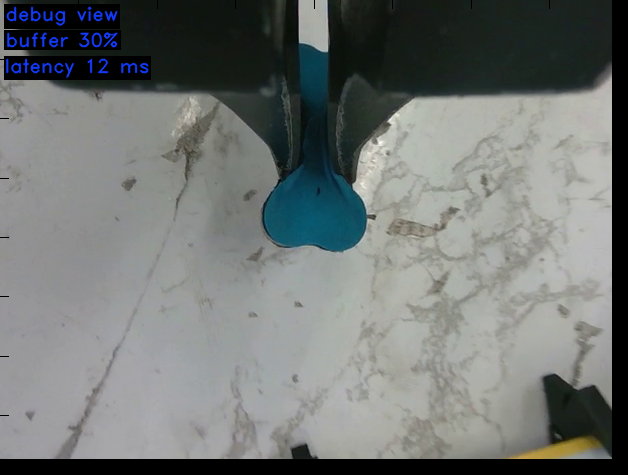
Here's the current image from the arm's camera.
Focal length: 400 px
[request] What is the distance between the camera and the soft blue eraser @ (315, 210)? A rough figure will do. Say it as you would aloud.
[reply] One hundred twenty-eight millimetres
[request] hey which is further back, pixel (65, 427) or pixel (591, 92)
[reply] Pixel (591, 92)
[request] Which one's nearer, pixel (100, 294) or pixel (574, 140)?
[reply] Pixel (100, 294)
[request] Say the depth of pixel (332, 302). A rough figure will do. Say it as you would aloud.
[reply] Two hundred three millimetres
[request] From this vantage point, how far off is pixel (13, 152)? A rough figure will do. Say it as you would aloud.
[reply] One hundred seventy-five millimetres
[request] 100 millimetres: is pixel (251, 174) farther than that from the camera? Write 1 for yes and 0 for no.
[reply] 1
